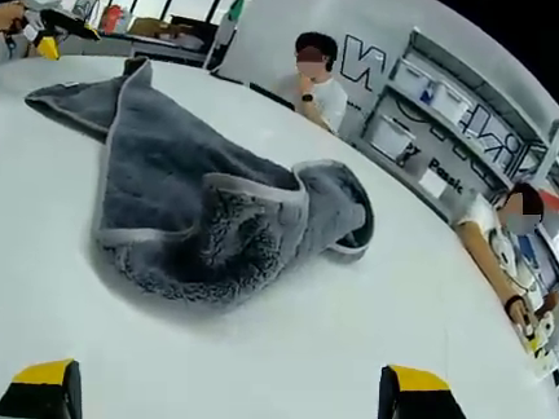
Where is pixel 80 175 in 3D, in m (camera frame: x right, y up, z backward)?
(-0.184, 0.038, -0.206)

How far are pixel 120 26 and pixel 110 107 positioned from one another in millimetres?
2815

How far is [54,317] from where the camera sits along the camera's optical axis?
0.339 feet

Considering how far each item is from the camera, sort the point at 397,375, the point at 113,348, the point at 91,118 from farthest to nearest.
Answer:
the point at 91,118
the point at 113,348
the point at 397,375

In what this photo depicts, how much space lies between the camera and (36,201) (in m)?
0.154

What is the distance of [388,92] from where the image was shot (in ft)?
8.412

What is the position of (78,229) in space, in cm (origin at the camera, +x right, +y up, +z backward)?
(-14.6, -1.2, -15.9)

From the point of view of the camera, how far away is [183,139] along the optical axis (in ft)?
0.938

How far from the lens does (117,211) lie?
0.185 m

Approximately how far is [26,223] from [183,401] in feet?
0.550

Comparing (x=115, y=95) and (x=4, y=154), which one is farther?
(x=115, y=95)

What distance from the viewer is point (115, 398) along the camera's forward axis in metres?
0.091

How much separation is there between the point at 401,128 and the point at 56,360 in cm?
244.4

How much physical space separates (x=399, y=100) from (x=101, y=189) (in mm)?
3003

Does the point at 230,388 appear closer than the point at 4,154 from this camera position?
Yes

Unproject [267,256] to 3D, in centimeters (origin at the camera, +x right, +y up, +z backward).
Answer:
(-0.7, -2.8, -16.2)

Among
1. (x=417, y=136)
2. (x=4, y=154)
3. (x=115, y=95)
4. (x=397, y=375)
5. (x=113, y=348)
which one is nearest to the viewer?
(x=397, y=375)

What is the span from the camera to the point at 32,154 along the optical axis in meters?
0.191

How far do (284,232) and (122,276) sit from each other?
0.110 metres

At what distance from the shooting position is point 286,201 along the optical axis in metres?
0.164

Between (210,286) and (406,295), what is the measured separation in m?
0.281

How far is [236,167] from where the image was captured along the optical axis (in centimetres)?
28.7
